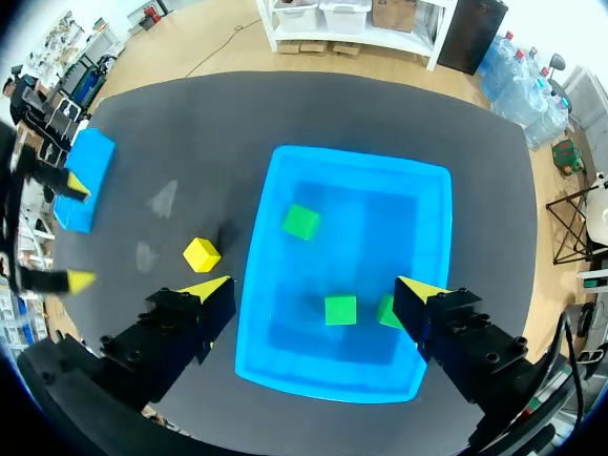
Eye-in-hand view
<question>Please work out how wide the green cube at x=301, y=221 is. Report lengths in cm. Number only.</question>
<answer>3.3</answer>
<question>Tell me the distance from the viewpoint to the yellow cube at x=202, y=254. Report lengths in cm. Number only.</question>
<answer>22.5</answer>
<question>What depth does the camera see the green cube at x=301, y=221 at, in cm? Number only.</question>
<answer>22.1</answer>
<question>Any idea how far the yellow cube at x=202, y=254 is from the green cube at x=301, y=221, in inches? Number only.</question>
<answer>4.9</answer>
